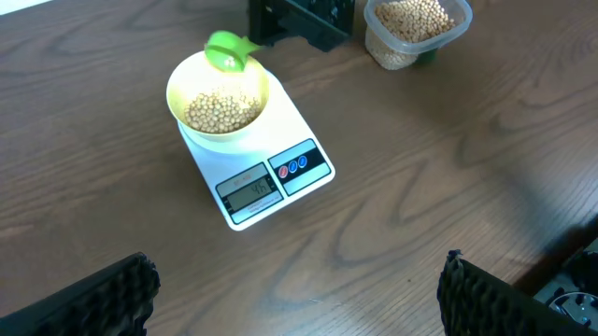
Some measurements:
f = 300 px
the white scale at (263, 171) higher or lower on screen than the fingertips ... higher
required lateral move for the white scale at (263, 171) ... left
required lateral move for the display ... left
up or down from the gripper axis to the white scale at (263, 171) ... down
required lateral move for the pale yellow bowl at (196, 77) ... left
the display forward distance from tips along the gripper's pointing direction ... 253 millimeters
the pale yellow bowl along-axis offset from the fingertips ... 321 millimeters
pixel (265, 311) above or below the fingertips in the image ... below
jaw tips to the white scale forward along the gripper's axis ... 269 millimeters
